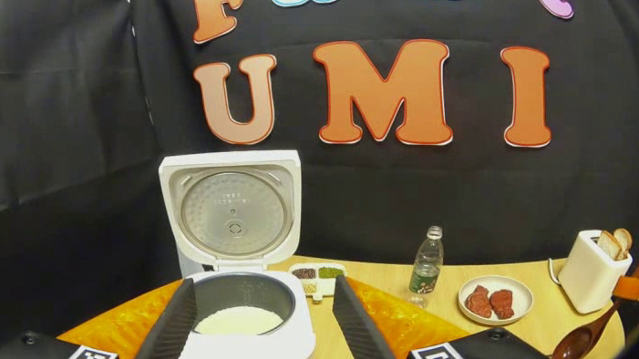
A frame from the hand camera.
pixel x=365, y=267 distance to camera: 81.0 centimeters.
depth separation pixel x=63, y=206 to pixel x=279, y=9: 16.3 centimeters.
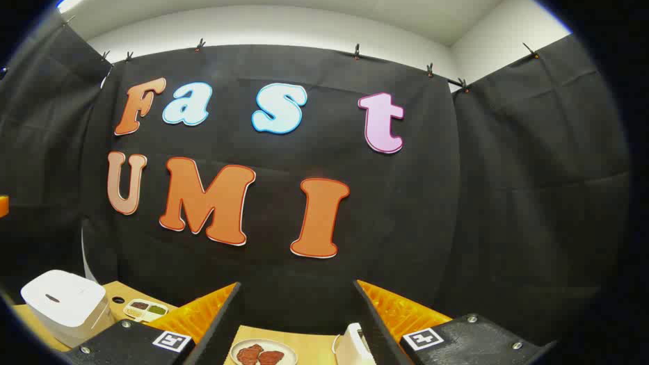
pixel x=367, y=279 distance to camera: 73.4 centimeters.
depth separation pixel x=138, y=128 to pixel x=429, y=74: 16.0 centimeters.
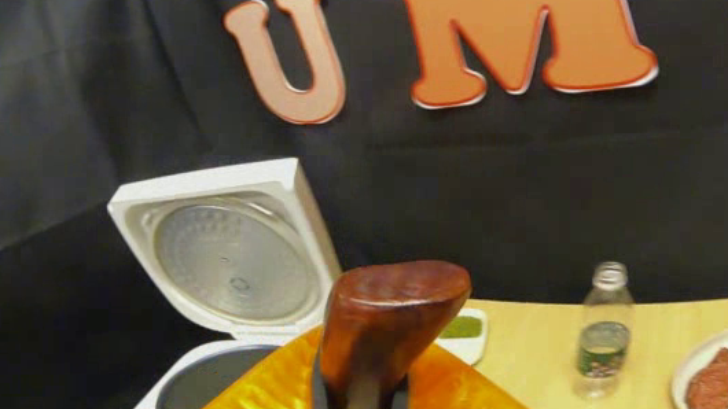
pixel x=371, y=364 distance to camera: 9.9 centimeters.
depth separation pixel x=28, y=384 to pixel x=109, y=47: 20.9 centimeters.
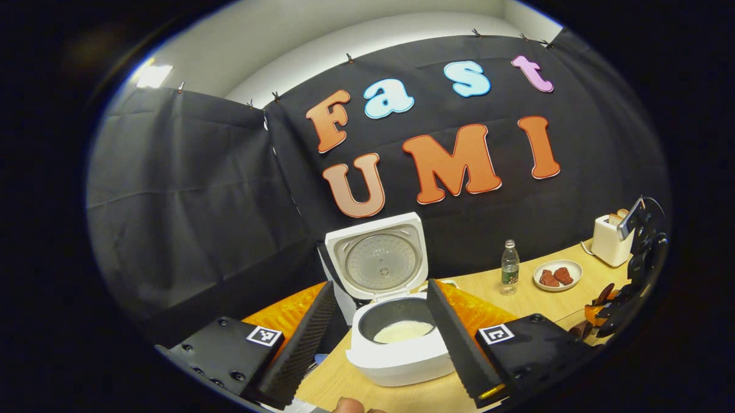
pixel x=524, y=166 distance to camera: 58.9 centimeters.
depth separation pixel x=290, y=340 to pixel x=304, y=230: 98.7 centimeters.
